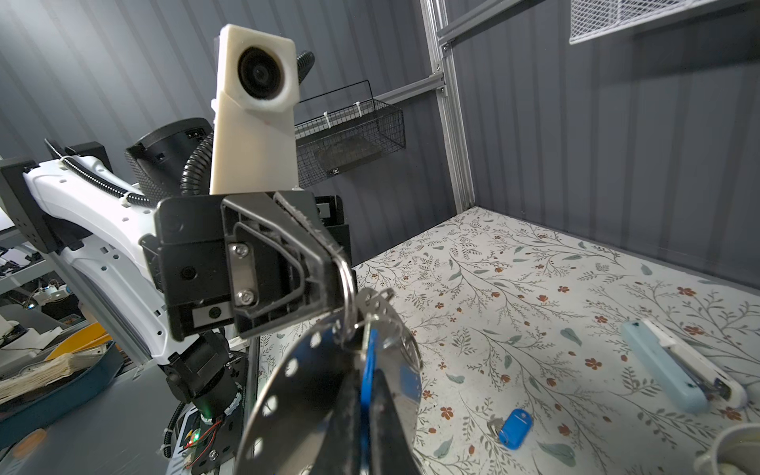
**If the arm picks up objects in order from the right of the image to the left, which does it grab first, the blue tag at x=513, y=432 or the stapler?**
The stapler.

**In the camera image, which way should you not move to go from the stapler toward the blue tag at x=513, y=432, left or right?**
Right.

